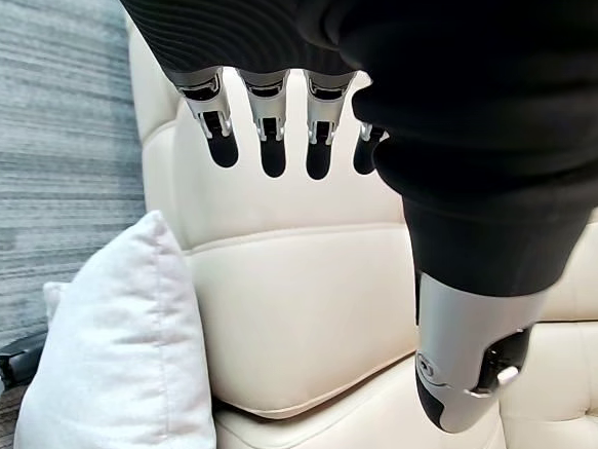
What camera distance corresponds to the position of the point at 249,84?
0.13 meters

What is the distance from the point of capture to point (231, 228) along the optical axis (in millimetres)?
348

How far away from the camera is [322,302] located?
1.159 ft

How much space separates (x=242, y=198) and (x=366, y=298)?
0.20 m

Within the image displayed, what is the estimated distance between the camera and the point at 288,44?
79 mm

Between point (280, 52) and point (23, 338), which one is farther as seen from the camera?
point (23, 338)

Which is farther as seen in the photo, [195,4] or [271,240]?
[271,240]

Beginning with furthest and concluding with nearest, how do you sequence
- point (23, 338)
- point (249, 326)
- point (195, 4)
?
point (23, 338)
point (249, 326)
point (195, 4)

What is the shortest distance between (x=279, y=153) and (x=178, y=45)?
0.10m

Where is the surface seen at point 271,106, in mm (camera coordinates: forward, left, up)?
(149, 13, 54)

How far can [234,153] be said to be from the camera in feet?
0.55

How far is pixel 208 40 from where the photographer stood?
0.08 metres

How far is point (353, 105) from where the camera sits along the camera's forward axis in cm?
6.4

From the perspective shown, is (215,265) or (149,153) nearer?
(215,265)

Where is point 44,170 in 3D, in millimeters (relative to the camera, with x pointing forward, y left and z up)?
(513, 409, 87)

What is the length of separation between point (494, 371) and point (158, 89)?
21.54 inches

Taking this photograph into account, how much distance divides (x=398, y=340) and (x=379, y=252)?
126mm

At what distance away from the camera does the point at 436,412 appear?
9.3 centimetres

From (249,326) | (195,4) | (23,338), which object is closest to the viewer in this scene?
(195,4)

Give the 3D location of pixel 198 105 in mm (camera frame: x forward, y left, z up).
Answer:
(135, 42, 50)

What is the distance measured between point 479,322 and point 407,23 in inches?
2.24

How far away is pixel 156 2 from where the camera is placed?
0.225 ft

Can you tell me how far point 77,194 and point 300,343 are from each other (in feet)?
1.50
